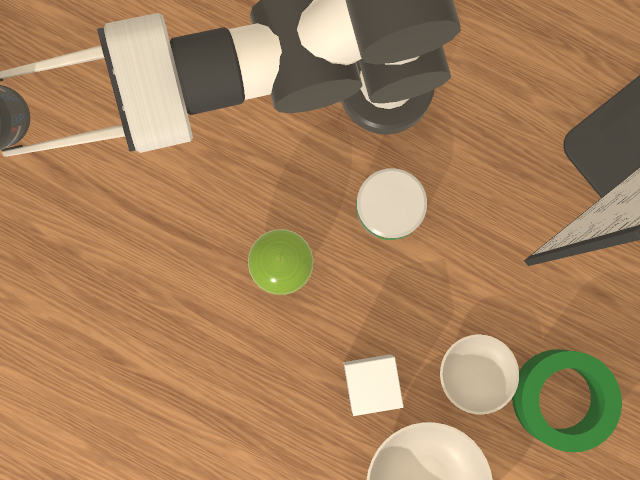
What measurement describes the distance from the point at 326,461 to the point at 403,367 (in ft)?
0.481

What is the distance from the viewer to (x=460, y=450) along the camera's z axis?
3.057ft

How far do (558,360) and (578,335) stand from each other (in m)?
0.068

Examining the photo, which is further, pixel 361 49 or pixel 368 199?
pixel 368 199

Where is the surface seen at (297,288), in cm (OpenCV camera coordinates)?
(-2.6, 5.7, 92.2)

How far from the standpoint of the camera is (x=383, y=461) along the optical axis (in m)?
0.930

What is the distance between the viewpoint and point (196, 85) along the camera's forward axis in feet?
2.362

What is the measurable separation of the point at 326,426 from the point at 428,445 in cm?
12.5

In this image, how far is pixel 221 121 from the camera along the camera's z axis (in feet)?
3.238

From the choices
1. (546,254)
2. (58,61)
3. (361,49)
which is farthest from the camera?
(546,254)

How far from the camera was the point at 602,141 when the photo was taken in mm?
974

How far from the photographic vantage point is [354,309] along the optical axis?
0.964 meters

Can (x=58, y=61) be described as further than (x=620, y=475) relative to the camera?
No

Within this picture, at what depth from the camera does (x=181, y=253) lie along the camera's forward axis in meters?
0.971

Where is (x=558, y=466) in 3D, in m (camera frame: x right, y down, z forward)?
(0.288, 0.273, 0.946)

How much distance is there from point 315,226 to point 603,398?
395 millimetres

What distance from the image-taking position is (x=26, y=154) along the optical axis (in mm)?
983
